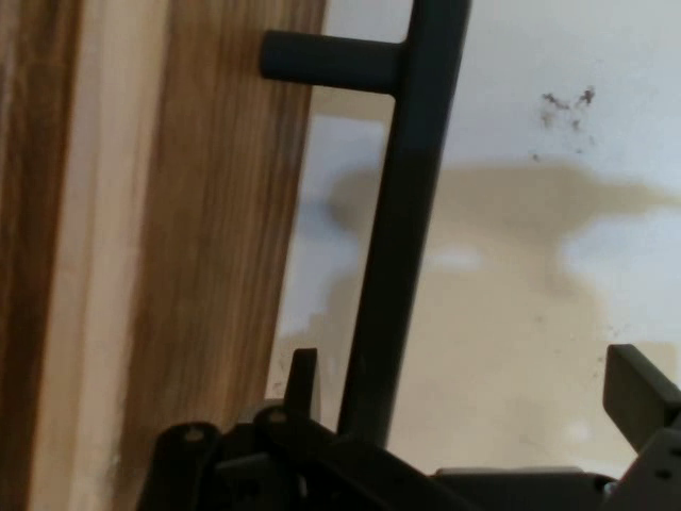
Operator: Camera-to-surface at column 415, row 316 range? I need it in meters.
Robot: 0.249 metres
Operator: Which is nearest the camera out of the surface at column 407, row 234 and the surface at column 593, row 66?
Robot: the surface at column 407, row 234
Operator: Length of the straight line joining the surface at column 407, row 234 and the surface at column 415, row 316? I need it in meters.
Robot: 0.075 metres
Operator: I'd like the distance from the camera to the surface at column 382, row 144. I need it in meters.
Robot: 0.250 metres
